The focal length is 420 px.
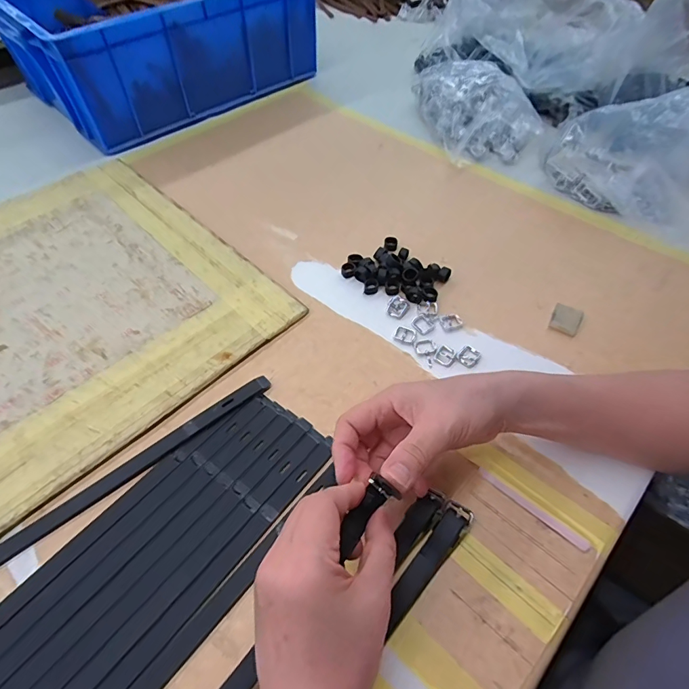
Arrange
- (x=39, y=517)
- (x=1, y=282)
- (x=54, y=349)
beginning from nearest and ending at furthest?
1. (x=39, y=517)
2. (x=54, y=349)
3. (x=1, y=282)

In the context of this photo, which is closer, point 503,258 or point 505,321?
point 505,321

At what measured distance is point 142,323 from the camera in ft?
1.494

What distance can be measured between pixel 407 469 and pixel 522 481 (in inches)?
5.61

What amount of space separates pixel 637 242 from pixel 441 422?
442 millimetres

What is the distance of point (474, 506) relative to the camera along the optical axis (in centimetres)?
33.8

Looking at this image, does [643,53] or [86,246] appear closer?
[86,246]

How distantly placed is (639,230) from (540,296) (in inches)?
8.03

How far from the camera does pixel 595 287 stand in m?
0.483

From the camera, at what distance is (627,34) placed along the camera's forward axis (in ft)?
2.222

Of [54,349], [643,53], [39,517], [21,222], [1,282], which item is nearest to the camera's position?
[39,517]

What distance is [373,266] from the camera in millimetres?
492

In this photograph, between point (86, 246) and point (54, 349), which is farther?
point (86, 246)

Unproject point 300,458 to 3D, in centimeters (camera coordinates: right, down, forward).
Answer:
(-3.9, 9.9, 36.3)

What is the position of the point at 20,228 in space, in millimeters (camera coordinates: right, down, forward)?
(-431, -153, 556)

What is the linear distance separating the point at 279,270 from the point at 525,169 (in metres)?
0.430

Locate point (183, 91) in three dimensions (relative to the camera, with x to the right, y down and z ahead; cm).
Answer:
(-26.9, -42.4, 70.0)

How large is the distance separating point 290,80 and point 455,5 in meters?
0.338

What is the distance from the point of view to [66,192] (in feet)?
1.987

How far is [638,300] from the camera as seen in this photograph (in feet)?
1.569

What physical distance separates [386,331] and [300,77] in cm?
65.8

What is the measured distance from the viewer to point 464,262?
522 mm

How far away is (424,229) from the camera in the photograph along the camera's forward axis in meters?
0.559
